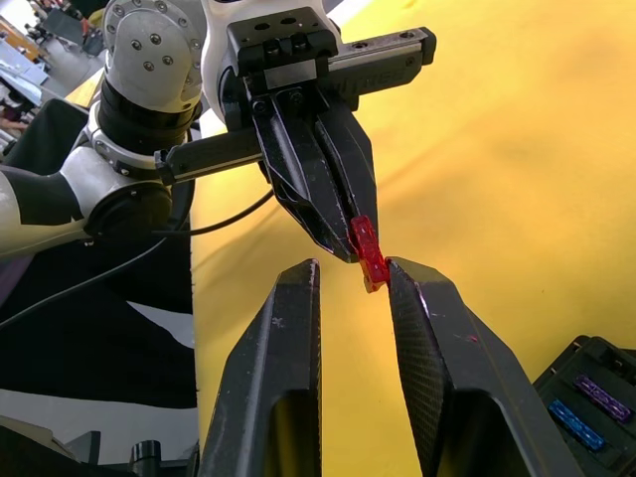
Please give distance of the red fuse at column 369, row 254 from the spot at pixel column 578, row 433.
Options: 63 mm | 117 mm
117 mm

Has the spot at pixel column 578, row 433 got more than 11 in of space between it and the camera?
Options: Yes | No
No

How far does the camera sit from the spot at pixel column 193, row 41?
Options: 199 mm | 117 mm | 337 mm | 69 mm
199 mm

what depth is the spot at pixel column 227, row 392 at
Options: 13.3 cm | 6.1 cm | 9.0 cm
6.1 cm

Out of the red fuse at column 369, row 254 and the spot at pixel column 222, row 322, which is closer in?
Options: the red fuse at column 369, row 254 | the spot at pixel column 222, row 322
the red fuse at column 369, row 254

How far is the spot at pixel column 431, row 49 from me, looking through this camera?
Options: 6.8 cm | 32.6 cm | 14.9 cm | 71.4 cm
14.9 cm

